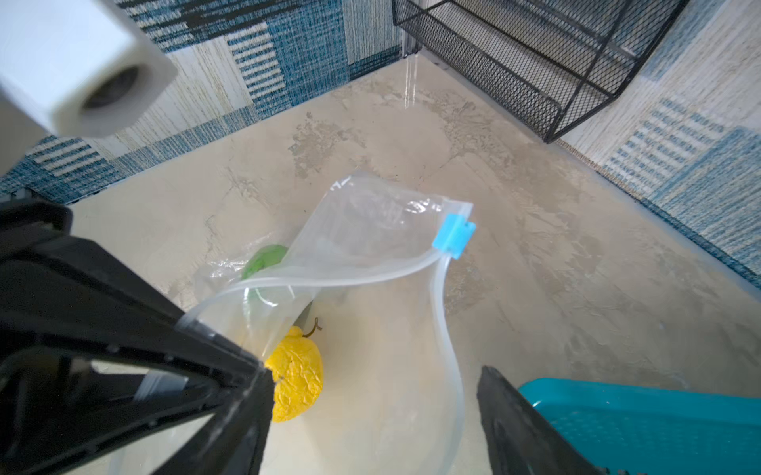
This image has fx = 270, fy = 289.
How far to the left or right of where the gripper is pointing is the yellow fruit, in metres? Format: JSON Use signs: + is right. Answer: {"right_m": -0.061}
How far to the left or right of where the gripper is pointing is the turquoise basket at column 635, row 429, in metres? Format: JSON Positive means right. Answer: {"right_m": 0.179}
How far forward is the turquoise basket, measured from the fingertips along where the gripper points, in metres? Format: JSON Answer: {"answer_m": 0.043}
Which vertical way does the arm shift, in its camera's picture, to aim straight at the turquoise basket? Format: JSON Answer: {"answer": "down"}
